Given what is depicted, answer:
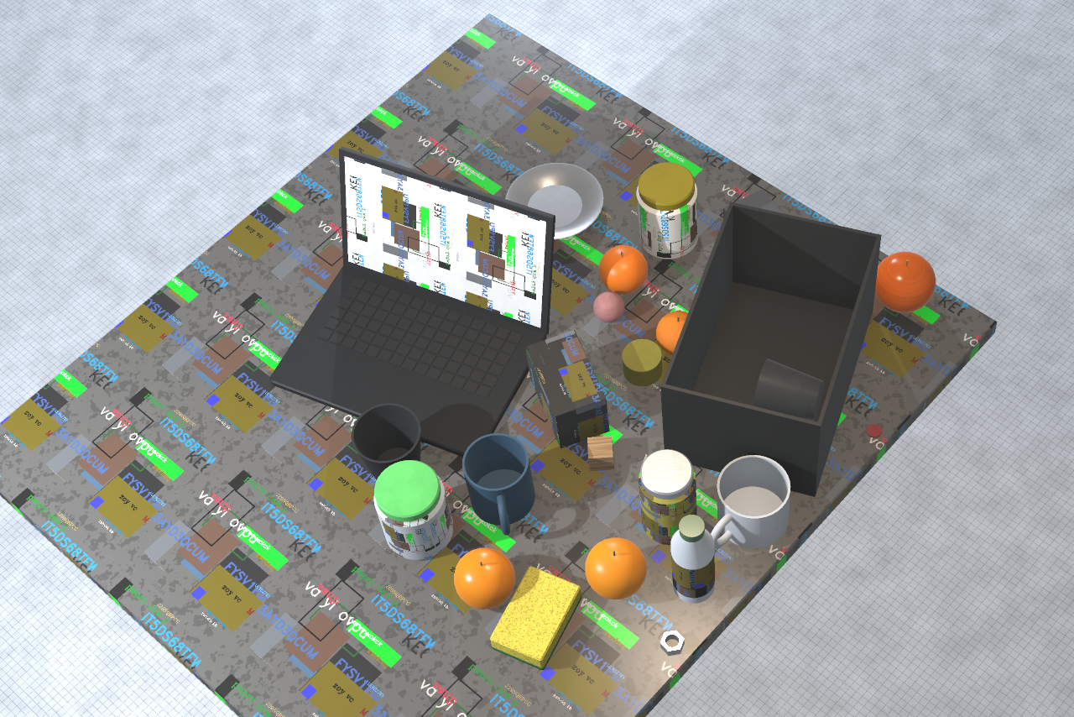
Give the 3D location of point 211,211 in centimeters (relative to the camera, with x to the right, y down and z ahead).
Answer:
(-62.8, -28.4, 340.9)

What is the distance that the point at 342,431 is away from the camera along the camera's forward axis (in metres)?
2.363

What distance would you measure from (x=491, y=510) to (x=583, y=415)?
172 mm

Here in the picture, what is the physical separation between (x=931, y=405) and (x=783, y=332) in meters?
0.728

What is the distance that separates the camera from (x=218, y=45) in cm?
365.9

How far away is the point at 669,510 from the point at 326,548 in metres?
0.451

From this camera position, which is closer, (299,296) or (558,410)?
(558,410)

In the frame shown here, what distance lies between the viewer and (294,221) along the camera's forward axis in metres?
2.576

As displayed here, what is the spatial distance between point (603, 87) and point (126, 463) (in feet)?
2.965

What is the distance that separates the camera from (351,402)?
2.374m

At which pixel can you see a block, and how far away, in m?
[601, 453], 2.271 m

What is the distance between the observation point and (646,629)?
2162mm

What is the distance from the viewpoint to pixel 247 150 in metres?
3.488

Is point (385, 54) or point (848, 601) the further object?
point (385, 54)

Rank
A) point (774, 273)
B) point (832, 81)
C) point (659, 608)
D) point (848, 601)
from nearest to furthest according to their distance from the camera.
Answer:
point (659, 608) < point (774, 273) < point (848, 601) < point (832, 81)

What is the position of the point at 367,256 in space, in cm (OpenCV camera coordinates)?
(-23.7, -14.3, 247.5)

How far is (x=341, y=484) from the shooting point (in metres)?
2.318

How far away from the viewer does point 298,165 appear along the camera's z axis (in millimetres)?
3454

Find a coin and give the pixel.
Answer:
(873,431)
